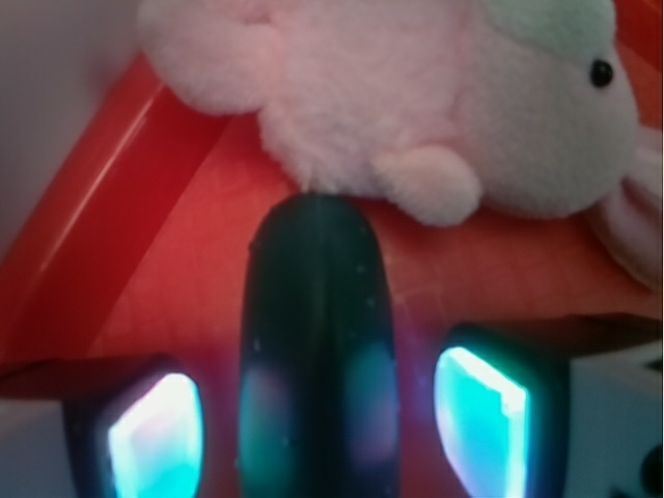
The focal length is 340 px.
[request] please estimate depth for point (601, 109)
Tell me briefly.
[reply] The photo places point (601, 109) at a depth of 0.042 meters.
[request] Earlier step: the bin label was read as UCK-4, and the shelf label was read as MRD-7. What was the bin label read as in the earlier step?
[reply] UCK-4
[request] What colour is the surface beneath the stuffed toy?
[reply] Red
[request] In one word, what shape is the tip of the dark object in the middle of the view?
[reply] Rounded
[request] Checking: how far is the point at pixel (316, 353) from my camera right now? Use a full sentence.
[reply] From where the picture was taken, the point at pixel (316, 353) is about 0.046 meters away.
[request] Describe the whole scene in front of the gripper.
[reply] A soft plush toy with a small black eye lies on its side on a red surface with a raised rim. A dark, rounded-ended object points toward it from the bottom of the view. Gripper parts with glowing cyan surfaces show at the lower left and lower right.
